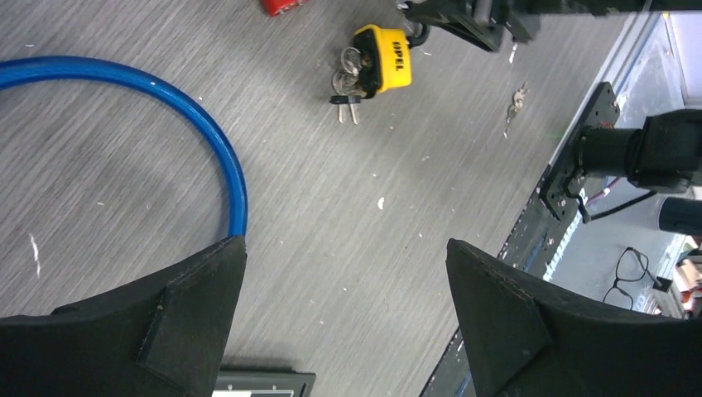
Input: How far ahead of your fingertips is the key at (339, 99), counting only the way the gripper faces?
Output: About 13.7 centimetres, forward only.
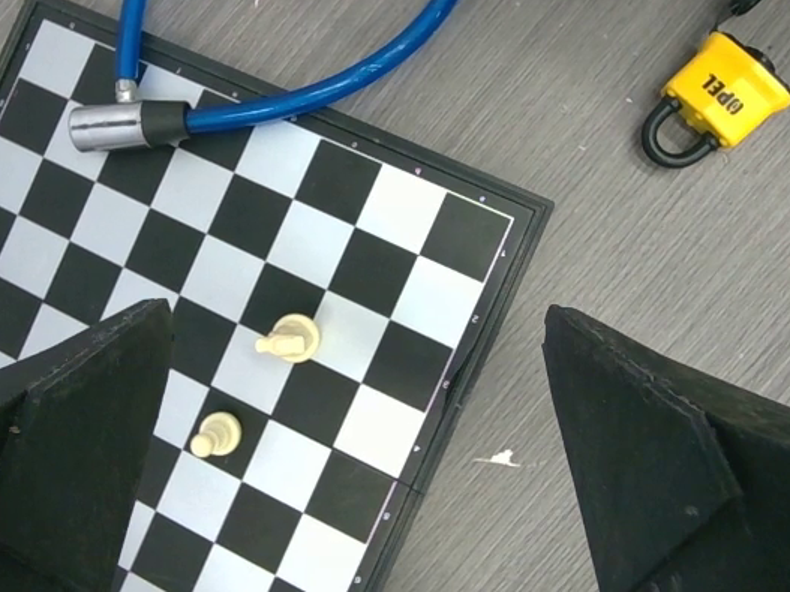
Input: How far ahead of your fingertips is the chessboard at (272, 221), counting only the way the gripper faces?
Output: About 14.2 centimetres, forward only.
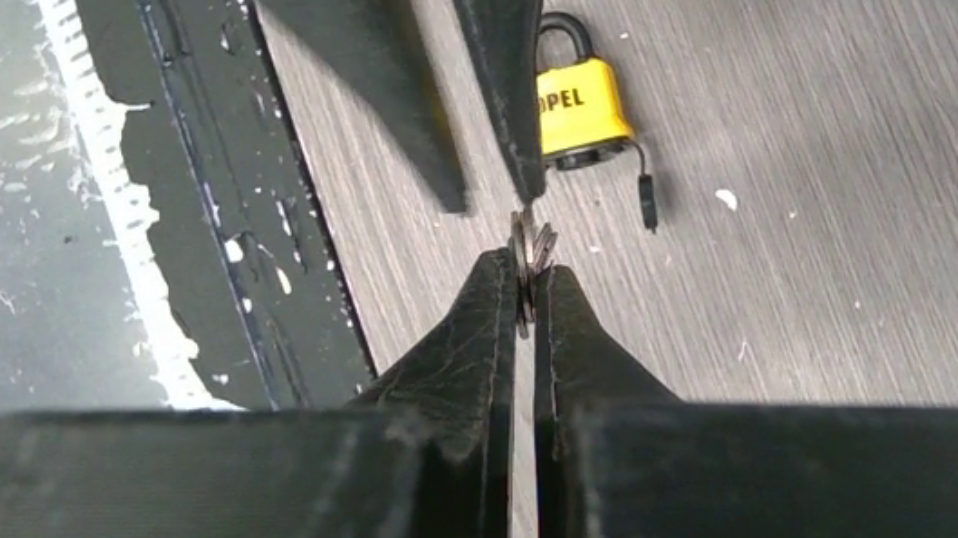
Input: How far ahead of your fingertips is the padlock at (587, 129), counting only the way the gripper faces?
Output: About 14.0 centimetres, forward only.
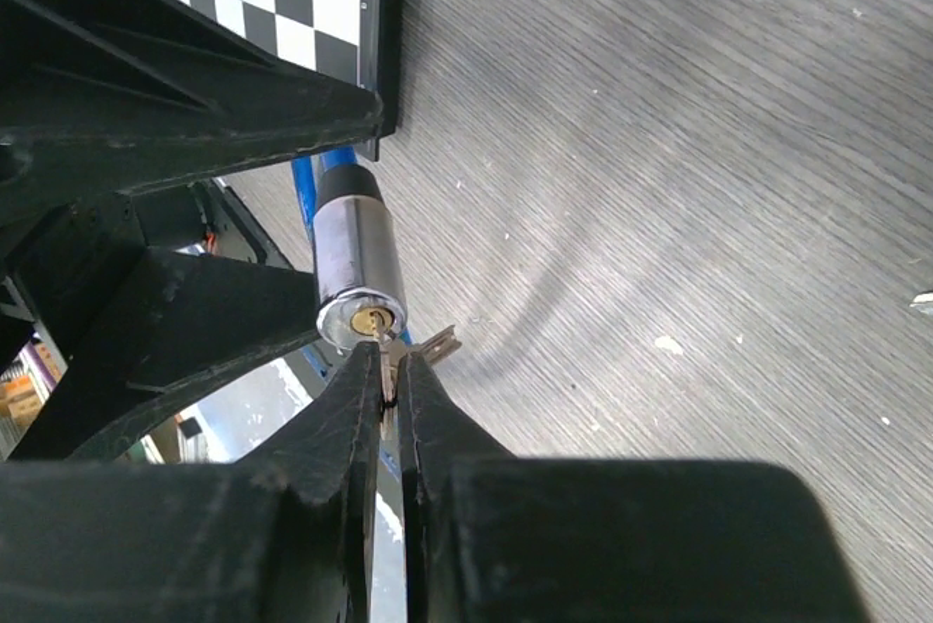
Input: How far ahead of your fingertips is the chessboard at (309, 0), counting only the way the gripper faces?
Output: About 20.8 centimetres, forward only.
